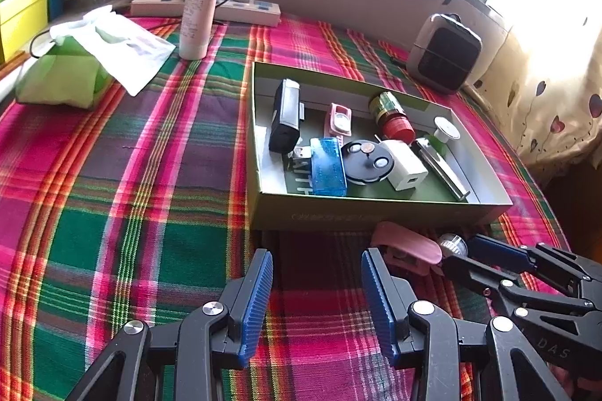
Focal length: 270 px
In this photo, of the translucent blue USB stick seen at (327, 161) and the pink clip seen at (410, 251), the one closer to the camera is the pink clip.
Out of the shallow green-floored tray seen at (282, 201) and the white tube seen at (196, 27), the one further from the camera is the white tube.
